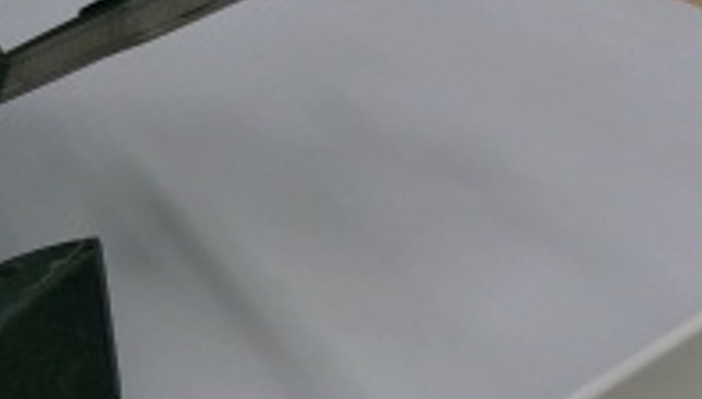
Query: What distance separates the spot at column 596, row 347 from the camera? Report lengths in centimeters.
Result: ~26.5 centimeters
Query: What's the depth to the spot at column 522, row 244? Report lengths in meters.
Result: ~0.315 meters
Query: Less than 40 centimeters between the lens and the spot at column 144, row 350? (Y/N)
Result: Y
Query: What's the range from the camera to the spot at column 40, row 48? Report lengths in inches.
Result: ~7.9 inches
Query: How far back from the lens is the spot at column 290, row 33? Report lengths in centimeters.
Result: ~50.5 centimeters
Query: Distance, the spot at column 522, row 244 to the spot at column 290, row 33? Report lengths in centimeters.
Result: ~25.2 centimeters
